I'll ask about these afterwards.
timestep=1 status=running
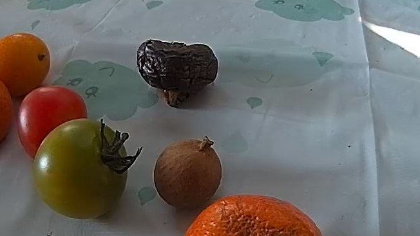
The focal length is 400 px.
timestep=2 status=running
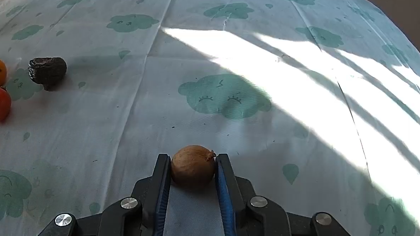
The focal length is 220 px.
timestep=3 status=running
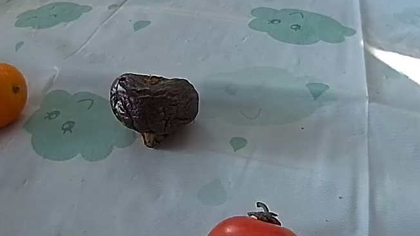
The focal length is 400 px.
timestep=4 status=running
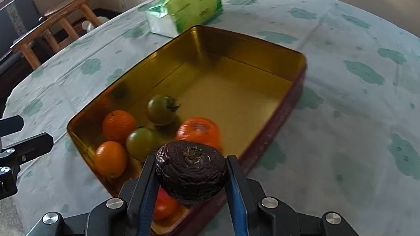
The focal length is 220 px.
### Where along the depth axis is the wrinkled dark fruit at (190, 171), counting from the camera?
~10.0cm.

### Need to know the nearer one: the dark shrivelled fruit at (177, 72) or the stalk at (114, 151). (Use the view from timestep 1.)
The stalk.

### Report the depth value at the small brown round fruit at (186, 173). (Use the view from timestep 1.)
~13.4cm.

